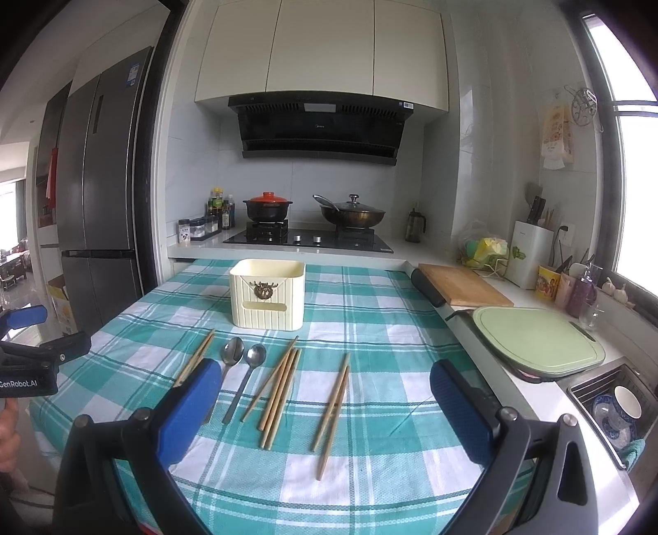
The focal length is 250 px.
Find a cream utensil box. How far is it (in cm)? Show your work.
Position in the image: (266, 288)
Edges: (230, 293), (304, 295)
Size in pixels = sqrt((304 - 230)^2 + (295 - 293)^2) = 74 px
Physical size ≈ 15.9 cm
Distance from the camera = focal length * physical size / size in pixels = 250 * 15.9 / 74 = 53.7 cm
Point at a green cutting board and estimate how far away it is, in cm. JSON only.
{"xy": [538, 340], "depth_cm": 39.3}
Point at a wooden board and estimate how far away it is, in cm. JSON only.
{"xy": [462, 288], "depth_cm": 64.1}
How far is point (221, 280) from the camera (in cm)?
80.5
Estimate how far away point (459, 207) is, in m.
0.972
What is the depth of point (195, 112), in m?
0.955
